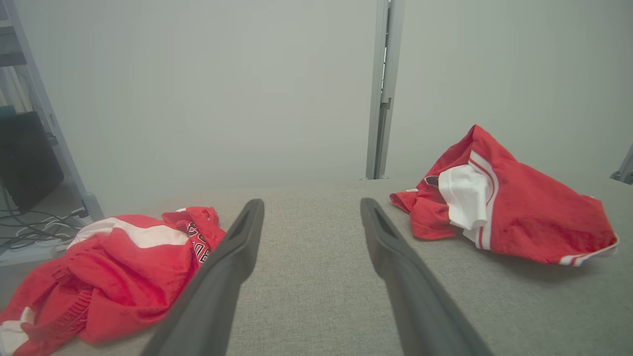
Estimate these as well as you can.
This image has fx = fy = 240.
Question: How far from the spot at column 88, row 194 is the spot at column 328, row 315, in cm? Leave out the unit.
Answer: 97.3

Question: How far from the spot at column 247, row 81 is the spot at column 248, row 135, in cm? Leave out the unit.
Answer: 15.4

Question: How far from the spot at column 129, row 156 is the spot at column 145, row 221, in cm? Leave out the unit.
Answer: 58.0

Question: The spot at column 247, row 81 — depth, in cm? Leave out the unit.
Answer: 68.4

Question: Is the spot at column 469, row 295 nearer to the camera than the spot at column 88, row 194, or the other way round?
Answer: spot at column 469, row 295

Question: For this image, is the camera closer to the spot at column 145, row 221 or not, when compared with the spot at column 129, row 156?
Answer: Yes.

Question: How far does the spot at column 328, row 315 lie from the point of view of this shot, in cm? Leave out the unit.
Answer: 22.4

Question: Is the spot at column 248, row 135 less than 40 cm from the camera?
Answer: No.

